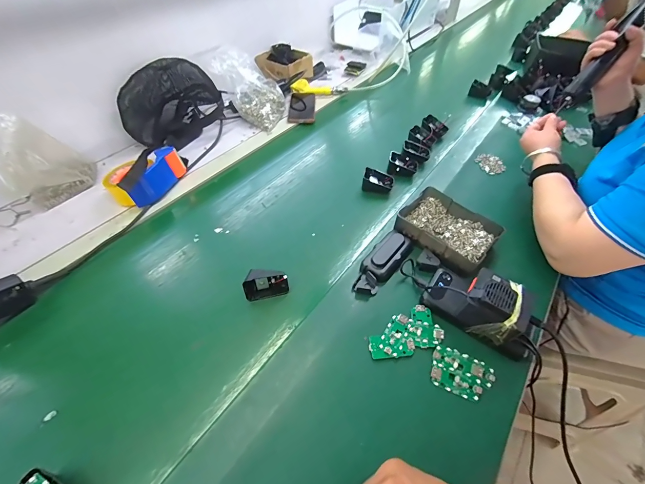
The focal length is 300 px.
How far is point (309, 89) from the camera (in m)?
0.928
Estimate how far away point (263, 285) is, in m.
0.463
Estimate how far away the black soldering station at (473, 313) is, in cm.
42.9
